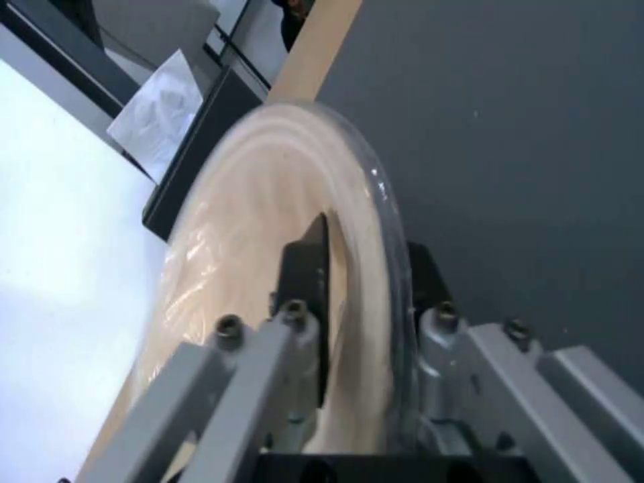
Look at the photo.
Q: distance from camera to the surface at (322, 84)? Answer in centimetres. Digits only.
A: 37.4
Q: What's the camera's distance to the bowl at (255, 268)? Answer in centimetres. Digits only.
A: 17.5
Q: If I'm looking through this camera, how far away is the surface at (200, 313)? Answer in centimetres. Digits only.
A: 18.2
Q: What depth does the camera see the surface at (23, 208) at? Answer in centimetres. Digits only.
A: 49.4
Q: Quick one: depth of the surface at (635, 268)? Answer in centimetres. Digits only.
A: 9.7
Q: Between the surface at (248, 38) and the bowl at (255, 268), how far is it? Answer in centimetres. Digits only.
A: 270.8
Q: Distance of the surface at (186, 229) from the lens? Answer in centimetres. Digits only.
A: 19.2
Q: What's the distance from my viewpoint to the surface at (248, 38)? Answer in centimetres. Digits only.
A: 254.7
